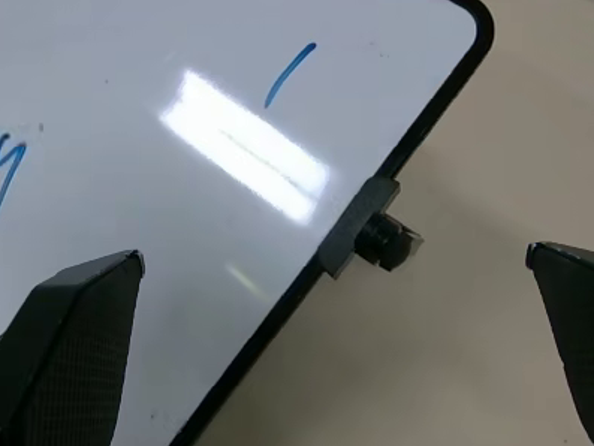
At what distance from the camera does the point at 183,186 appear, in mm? 169 mm
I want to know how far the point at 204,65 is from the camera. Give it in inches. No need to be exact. 7 in
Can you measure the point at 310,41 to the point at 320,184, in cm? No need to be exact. 4 cm
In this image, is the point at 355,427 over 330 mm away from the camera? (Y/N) N
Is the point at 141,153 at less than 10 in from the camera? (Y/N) Y
